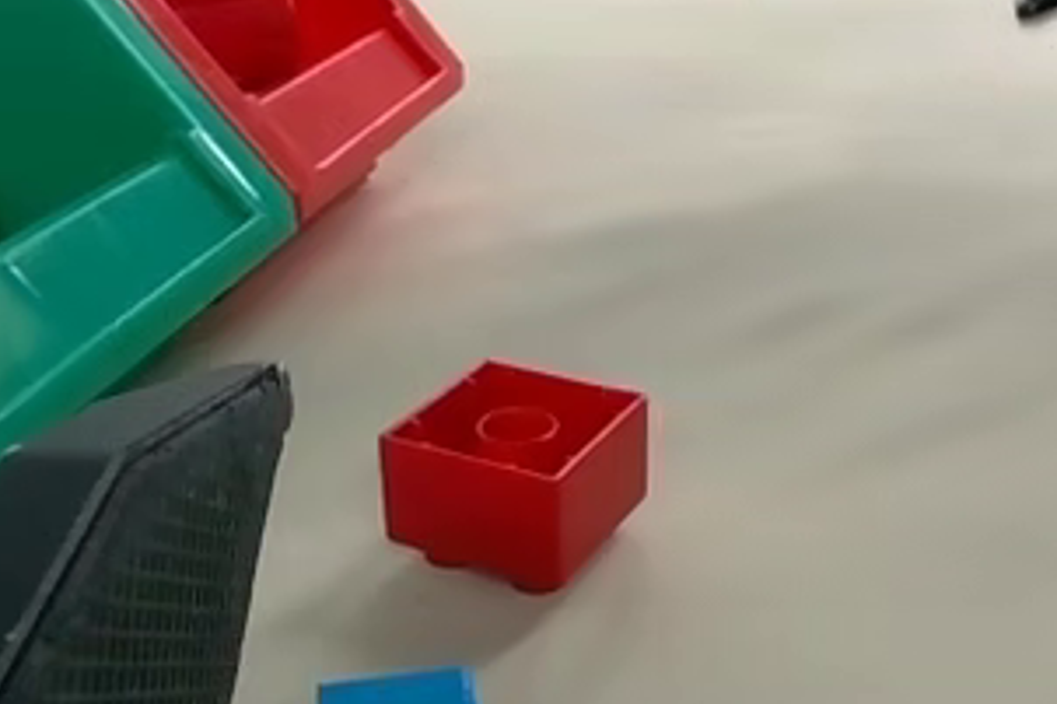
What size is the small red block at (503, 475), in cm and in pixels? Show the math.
Real span ≈ 4.3 cm
Edges: (384, 449), (637, 504)
Apparent span = √((637 - 384)² + (504 - 449)²) = 259 px
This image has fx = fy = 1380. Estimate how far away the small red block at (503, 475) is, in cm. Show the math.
Depth = focal length · real span / apparent span = 1380 · 4.3 / 259 = 22.9 cm
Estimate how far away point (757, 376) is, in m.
0.29
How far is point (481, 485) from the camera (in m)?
0.21
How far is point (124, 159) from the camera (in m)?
0.29
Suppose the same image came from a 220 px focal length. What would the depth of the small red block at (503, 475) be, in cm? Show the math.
Depth = focal length · real span / apparent span = 220 · 4.3 / 259 = 3.7 cm
